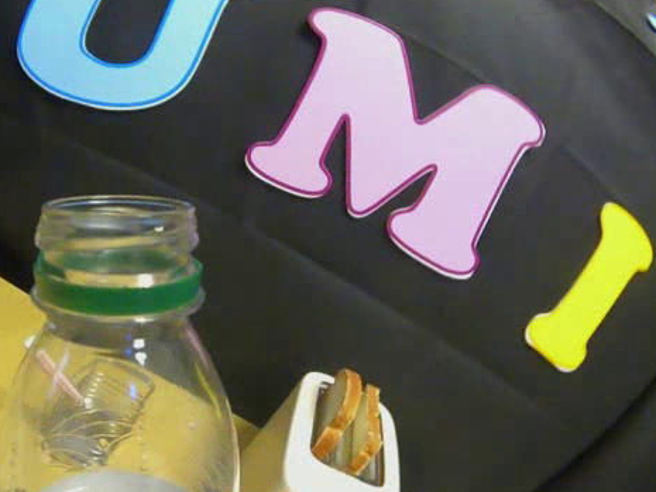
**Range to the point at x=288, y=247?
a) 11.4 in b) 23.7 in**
b) 23.7 in

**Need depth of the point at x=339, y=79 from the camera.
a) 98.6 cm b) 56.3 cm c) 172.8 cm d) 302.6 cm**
b) 56.3 cm

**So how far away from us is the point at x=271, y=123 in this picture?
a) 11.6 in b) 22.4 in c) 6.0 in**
b) 22.4 in

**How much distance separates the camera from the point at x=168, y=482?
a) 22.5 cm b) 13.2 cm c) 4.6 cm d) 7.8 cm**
d) 7.8 cm

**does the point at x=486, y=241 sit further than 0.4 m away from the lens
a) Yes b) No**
a) Yes

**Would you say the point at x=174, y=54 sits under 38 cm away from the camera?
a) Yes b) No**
b) No

